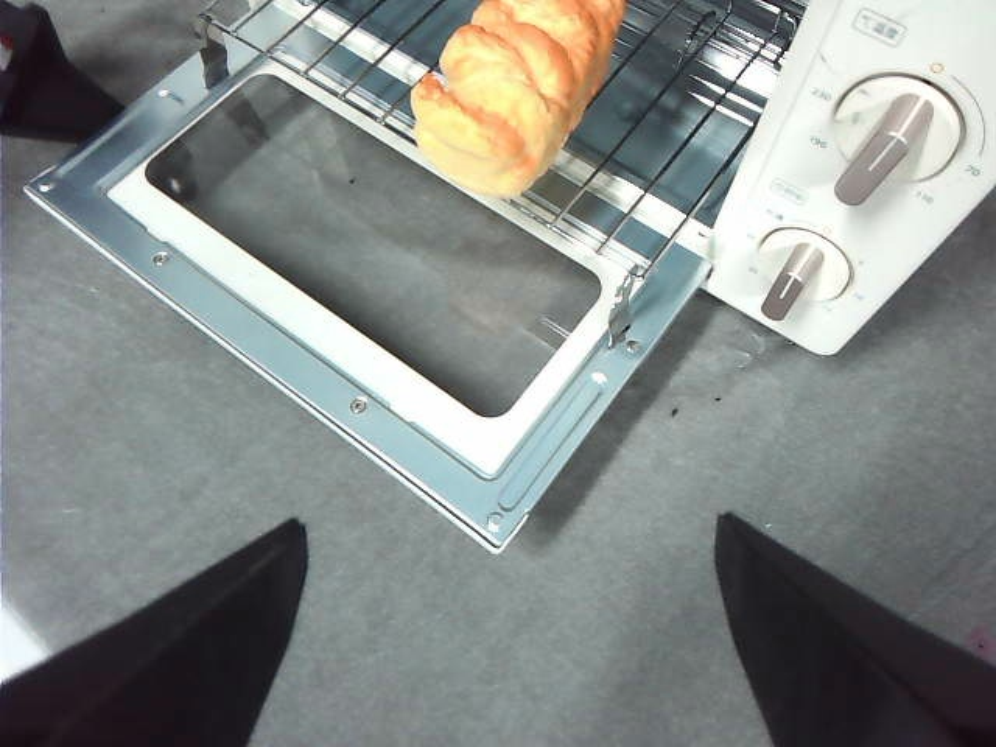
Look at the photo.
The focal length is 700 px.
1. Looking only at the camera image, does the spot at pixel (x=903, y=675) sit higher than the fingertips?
No.
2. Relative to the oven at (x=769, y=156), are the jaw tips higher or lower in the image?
Lower.
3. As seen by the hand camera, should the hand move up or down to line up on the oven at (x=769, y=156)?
Up.
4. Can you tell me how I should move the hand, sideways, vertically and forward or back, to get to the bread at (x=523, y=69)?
0.4 cm to the right / 8.2 cm up / 17.9 cm forward.
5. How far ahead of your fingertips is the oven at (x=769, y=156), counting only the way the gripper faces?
15.6 cm.
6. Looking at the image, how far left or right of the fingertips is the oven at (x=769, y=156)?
9.1 cm to the right.
